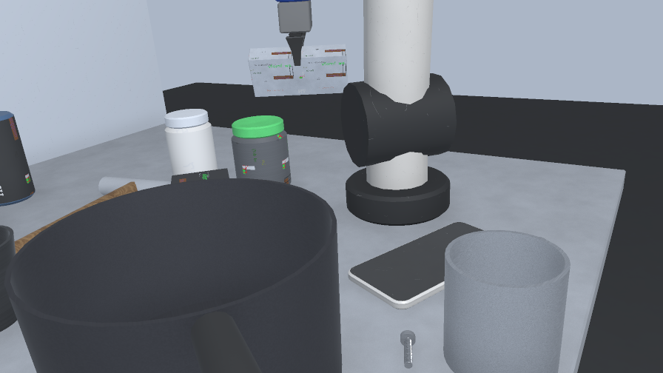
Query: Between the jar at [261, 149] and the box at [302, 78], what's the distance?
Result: 386 mm
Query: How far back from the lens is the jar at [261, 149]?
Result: 675 mm
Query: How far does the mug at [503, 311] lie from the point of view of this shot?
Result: 321 mm
